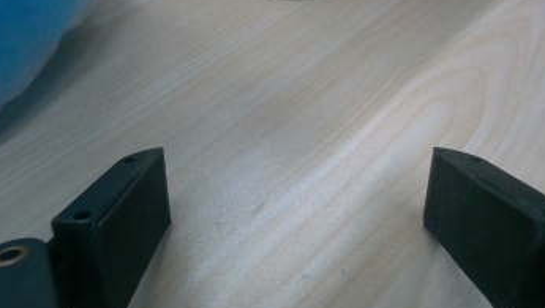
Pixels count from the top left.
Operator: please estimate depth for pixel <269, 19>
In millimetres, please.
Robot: About 150 mm from the camera.
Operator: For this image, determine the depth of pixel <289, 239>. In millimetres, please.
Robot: Its depth is about 101 mm.
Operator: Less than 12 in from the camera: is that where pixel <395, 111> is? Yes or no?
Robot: Yes.
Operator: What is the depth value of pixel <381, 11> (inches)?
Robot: It's roughly 6.1 in from the lens.
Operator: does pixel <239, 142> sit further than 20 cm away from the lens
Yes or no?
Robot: No.
